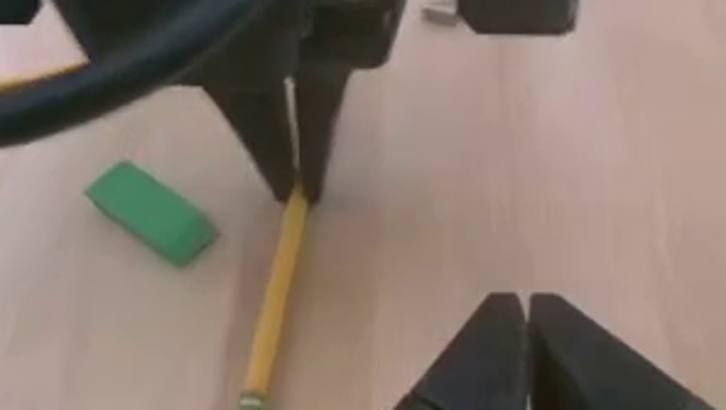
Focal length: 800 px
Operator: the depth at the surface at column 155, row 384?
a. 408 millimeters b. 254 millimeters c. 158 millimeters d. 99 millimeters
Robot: b
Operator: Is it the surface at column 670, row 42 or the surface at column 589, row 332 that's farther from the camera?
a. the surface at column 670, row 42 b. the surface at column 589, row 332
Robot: a
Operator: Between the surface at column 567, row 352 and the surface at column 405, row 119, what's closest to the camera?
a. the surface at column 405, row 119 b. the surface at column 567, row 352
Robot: b
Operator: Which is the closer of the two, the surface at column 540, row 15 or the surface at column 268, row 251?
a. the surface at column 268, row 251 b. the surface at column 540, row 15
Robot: b
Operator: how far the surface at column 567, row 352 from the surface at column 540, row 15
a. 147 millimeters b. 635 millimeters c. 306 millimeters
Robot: a
